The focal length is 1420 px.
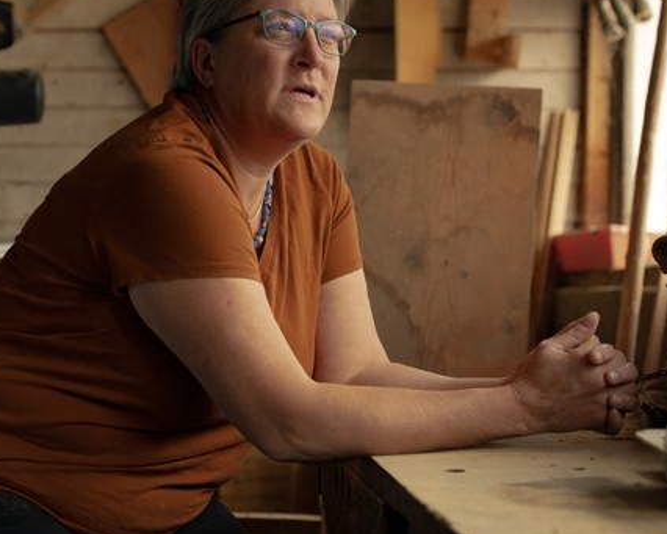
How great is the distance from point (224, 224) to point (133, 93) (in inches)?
101

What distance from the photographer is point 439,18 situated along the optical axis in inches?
166

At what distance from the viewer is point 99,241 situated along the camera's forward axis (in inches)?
71.9

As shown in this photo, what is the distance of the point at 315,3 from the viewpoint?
6.82ft

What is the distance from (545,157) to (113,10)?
135cm

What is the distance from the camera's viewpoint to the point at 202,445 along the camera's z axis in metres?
2.00

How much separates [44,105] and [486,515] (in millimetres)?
3024

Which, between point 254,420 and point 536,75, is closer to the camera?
point 254,420

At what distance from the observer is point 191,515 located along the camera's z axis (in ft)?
6.62

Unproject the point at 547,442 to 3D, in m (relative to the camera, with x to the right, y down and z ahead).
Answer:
(0.28, 0.23, 1.90)

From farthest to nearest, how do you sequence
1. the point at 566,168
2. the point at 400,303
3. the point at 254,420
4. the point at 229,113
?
the point at 566,168 > the point at 400,303 > the point at 229,113 > the point at 254,420

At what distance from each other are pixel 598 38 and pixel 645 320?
1.31 m

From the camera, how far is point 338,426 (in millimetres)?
1723

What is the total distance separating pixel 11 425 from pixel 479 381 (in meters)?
0.68

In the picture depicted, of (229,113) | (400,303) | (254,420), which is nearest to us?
(254,420)

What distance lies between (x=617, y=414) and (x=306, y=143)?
2.04 ft

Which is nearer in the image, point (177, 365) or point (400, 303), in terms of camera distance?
point (177, 365)

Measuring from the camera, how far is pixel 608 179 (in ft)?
13.9

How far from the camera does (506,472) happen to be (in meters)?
1.58

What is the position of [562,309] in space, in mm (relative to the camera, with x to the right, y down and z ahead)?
(596, 113, 3795)

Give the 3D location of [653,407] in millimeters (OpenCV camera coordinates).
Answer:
(470, 209, 2149)

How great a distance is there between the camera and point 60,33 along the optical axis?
423 centimetres

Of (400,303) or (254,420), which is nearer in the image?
(254,420)
